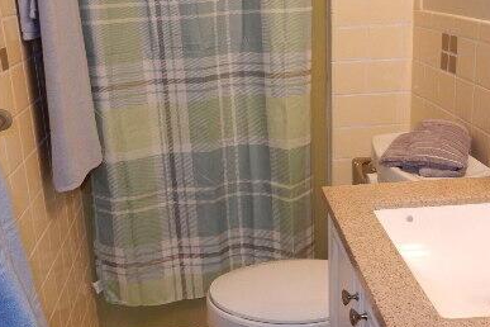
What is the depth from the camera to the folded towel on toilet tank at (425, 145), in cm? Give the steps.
Edges: (380, 155), (469, 155)
Actual size parallel to the image plane ≈ 22.6 cm
Size in pixels = 469 - 380 = 89 px
Focal length ≈ 610 px
Depth = focal length × actual size / size in pixels = 610 × 22.6 / 89 = 154.9 cm
